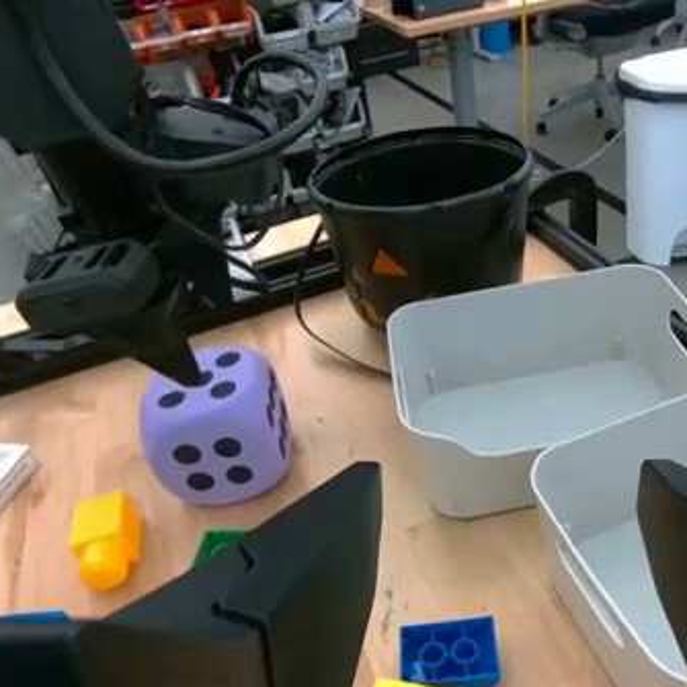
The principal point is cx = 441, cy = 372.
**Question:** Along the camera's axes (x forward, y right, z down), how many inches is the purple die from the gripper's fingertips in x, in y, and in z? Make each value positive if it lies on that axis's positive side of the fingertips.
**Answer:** (11.5, -5.8, 0.5)

